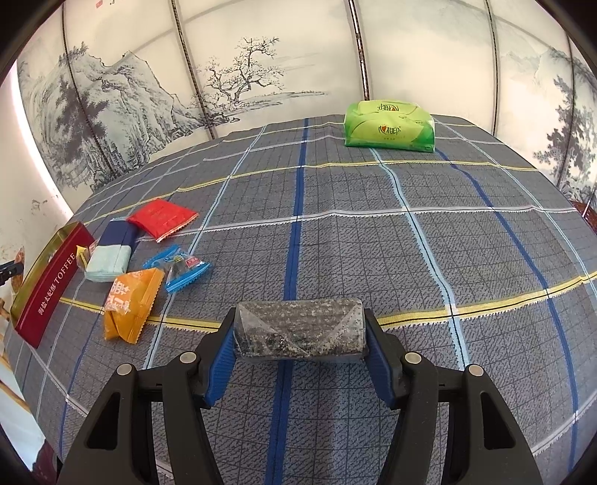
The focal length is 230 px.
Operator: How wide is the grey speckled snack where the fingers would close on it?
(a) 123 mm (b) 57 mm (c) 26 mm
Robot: c
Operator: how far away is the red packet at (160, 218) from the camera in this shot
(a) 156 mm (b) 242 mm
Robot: b
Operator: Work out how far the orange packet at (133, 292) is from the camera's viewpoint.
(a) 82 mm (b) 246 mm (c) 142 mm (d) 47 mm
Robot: c
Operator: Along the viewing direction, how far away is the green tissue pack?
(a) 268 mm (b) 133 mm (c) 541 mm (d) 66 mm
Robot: a
